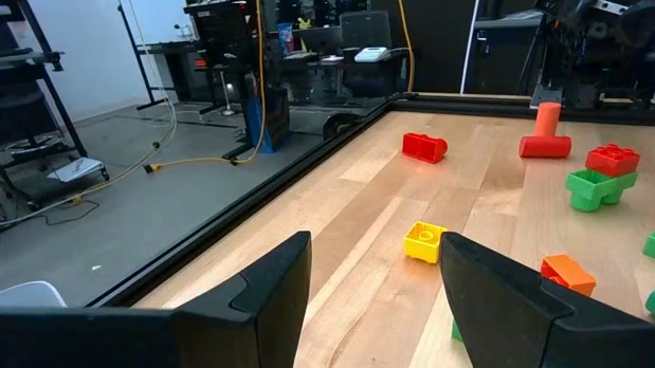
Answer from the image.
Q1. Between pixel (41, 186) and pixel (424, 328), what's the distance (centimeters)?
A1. 362.4

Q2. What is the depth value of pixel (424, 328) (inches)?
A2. 10.1

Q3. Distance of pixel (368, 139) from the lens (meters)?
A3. 0.631

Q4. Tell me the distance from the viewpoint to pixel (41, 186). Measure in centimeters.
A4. 290.0

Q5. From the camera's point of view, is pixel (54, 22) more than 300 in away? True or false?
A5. false

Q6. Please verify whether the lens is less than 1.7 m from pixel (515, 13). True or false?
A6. true

